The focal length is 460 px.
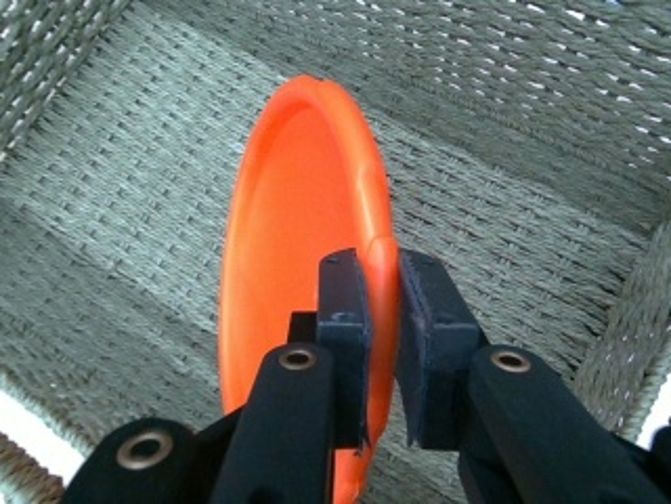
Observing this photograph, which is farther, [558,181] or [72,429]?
[558,181]

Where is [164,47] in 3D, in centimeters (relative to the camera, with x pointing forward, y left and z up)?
(31.4, 11.9, 14.2)

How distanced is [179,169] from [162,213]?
0.030 m

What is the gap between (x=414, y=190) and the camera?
0.266 m

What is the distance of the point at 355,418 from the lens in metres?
0.078

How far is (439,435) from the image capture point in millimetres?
77

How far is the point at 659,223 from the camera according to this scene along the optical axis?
0.236 metres

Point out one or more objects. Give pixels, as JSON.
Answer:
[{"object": "plate", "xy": [292, 240]}]

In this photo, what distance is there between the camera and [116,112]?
0.306m

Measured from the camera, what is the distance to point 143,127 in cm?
30.1

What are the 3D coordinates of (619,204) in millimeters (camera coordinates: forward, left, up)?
(248, -154, 26)

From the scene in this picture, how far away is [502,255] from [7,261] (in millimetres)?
306

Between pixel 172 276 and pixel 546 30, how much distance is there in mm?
233

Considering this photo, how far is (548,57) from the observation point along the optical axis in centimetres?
21.0

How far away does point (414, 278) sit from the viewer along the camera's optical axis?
0.296 ft

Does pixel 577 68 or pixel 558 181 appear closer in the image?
pixel 577 68

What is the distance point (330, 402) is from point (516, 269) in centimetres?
21.1

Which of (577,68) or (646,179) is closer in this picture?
(577,68)
